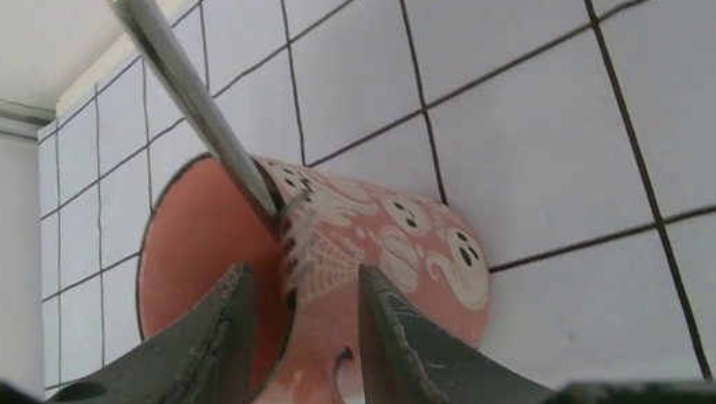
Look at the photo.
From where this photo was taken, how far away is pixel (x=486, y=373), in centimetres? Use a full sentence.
Seen from the camera, pixel (x=486, y=373) lies at a depth of 8.1 cm.
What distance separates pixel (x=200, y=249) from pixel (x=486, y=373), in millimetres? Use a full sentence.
From pixel (x=200, y=249) to pixel (x=486, y=373) it is 154 mm.
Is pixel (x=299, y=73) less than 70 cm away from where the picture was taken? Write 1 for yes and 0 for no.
1
